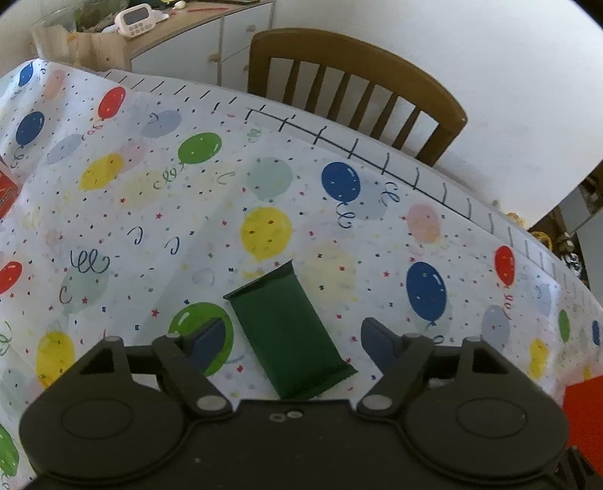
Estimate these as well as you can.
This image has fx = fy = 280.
Please report the distance between the lens and the green packet at [288, 331].
1. 17.4 centimetres
2. 24.8 centimetres
1.
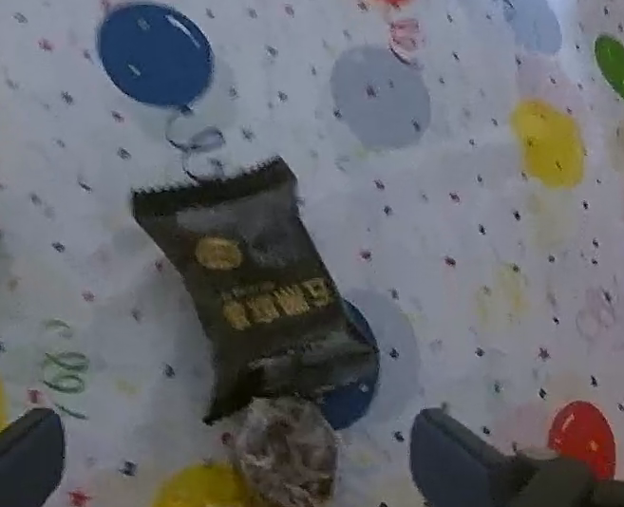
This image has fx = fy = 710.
Please report the distance between the lens and the round candy at [290, 457].
1. 35.7 centimetres
2. 17.6 centimetres
2.
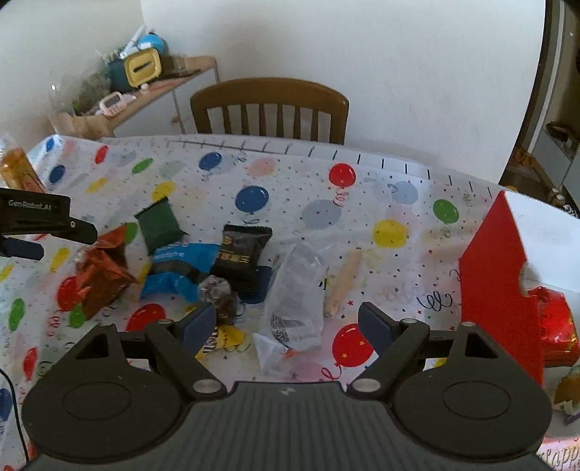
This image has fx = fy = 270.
Please report the distance between the lens and the point at [506, 124].
1. 74.1 centimetres
2. 50.9 centimetres
1.
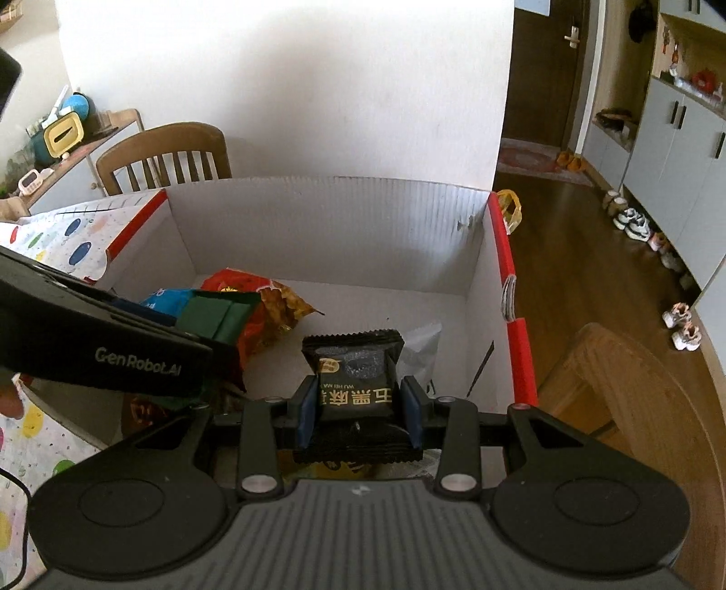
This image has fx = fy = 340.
Please report the distance between the lens and the point at [609, 306].
1. 121.9 centimetres
2. 71.5 centimetres
1.
